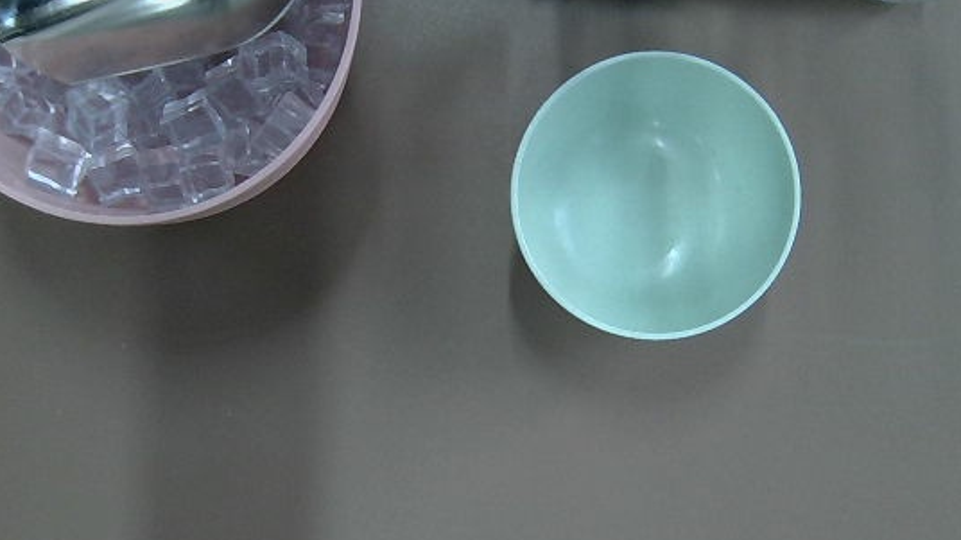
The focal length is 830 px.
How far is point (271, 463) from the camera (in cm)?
43.9
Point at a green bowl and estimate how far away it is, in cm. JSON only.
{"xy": [653, 196], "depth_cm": 43.6}
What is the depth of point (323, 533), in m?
0.438
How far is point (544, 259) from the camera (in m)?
0.404
